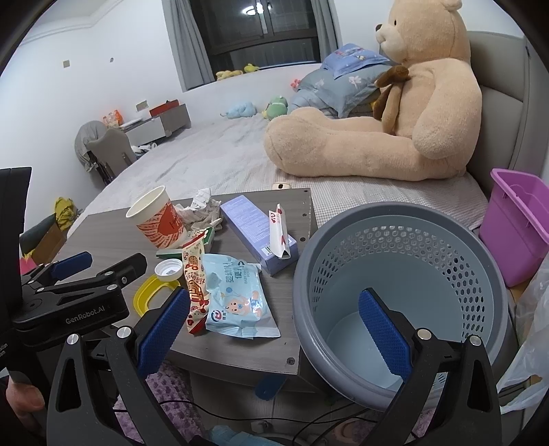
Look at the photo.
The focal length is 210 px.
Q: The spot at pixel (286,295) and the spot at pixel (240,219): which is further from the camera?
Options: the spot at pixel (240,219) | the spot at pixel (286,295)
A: the spot at pixel (240,219)
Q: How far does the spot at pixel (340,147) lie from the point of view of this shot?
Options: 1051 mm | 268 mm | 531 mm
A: 531 mm
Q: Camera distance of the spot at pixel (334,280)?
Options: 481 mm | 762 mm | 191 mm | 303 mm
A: 303 mm
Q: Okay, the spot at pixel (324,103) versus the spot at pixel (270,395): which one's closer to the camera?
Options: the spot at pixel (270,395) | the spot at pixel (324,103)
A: the spot at pixel (270,395)
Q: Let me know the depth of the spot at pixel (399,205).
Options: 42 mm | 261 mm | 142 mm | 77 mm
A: 261 mm
